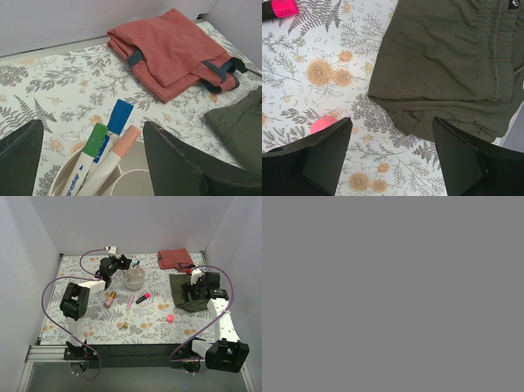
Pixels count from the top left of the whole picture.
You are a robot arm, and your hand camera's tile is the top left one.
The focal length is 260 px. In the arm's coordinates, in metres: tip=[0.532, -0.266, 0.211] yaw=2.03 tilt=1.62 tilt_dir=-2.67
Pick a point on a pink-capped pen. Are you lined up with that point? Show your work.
Pink-capped pen: pixel (125, 141)
Spot straight below the gripper: (58, 194)
Offset right in the picture: about 0.048 m
Offset up in the picture: about 0.036 m
Picture right, in the arm's axes = (cos(yaw), sin(yaw)) = (cos(2.03), sin(2.03)) = (-0.443, 0.896)
Picture up, in the arm's axes = (-sin(yaw), cos(yaw)) = (-0.896, -0.443)
Move = offset right * picture right + offset up * picture up = 0.048 * (-0.443, 0.896) + 0.036 * (-0.896, -0.443) = (-0.054, 0.027) m
Target = tip + move = (0.532, -0.266) + (-0.054, 0.027) = (0.478, -0.239) m
Distance to move = sqrt((-0.054)^2 + 0.027^2) = 0.060 m
Lined up (within 0.02 m)? 0.060 >= 0.02, so no
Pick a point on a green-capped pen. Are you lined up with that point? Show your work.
Green-capped pen: pixel (96, 139)
Spot straight below the gripper: (58, 194)
Offset right in the picture: about 0.025 m
Offset up in the picture: about 0.041 m
Picture right, in the arm's axes = (cos(yaw), sin(yaw)) = (cos(2.03), sin(2.03)) = (-0.443, 0.896)
Picture up, in the arm's axes = (-sin(yaw), cos(yaw)) = (-0.896, -0.443)
Move = offset right * picture right + offset up * picture up = 0.025 * (-0.443, 0.896) + 0.041 * (-0.896, -0.443) = (-0.048, 0.004) m
Target = tip + move = (0.532, -0.266) + (-0.048, 0.004) = (0.484, -0.262) m
Distance to move = sqrt((-0.048)^2 + 0.004^2) = 0.048 m
Lined up (within 0.02 m)? 0.048 >= 0.02, so no
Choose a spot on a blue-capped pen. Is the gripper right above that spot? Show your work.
Blue-capped pen: pixel (120, 117)
Spot straight below the gripper: (58, 194)
Offset right in the picture: about 0.042 m
Offset up in the picture: about 0.058 m
Picture right, in the arm's axes = (cos(yaw), sin(yaw)) = (cos(2.03), sin(2.03)) = (-0.443, 0.896)
Picture up, in the arm's axes = (-sin(yaw), cos(yaw)) = (-0.896, -0.443)
Move = offset right * picture right + offset up * picture up = 0.042 * (-0.443, 0.896) + 0.058 * (-0.896, -0.443) = (-0.071, 0.012) m
Target = tip + move = (0.532, -0.266) + (-0.071, 0.012) = (0.461, -0.254) m
Distance to move = sqrt((-0.071)^2 + 0.012^2) = 0.072 m
Lined up (within 0.02 m)? 0.072 >= 0.02, so no
